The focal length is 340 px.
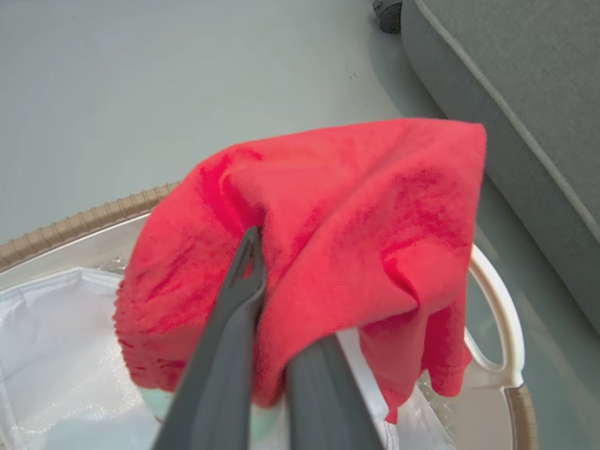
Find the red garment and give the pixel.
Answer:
[341, 210]

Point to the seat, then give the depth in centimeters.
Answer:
[573, 121], 30.7 centimeters

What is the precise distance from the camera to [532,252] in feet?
1.47

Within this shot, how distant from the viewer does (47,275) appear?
0.551 feet

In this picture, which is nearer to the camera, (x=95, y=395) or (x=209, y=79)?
(x=95, y=395)

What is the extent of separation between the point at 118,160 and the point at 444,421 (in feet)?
1.18

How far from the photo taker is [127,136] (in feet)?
1.11

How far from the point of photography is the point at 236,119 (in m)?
0.39

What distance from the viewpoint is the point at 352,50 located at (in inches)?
19.19

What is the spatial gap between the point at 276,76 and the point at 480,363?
0.38m

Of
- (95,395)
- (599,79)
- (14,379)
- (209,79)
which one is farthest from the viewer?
(209,79)

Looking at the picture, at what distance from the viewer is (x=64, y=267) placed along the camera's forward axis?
0.17 m

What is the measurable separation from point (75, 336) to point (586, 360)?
0.53 meters

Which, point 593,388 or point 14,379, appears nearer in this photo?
point 14,379

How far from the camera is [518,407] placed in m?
0.20

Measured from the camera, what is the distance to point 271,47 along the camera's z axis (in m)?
0.44

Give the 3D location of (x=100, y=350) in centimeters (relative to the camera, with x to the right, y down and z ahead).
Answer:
(-13.5, 8.5, 21.3)

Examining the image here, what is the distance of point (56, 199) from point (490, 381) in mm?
377

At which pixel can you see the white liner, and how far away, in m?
[46, 368], 0.187 m

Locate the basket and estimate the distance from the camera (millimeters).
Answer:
(27, 241), 151 millimeters

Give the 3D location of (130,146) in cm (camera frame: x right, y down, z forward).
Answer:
(-17.9, -8.4, 33.7)
